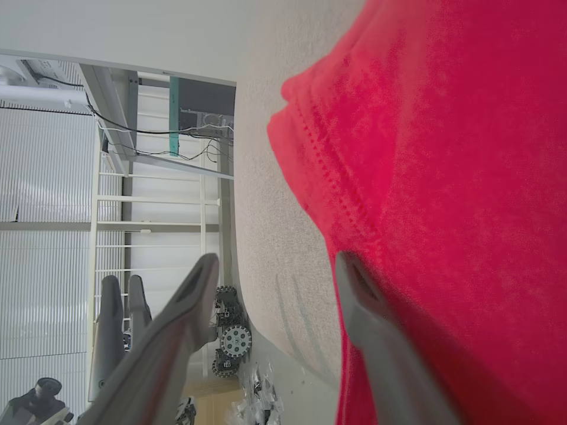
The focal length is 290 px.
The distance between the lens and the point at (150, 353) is 0.062 m.
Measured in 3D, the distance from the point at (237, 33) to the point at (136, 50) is 0.265 m.
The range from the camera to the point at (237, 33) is 0.748 m.
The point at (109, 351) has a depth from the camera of 0.171 m.
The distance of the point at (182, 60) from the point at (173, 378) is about 0.903 m.
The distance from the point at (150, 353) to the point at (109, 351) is 0.145 m.
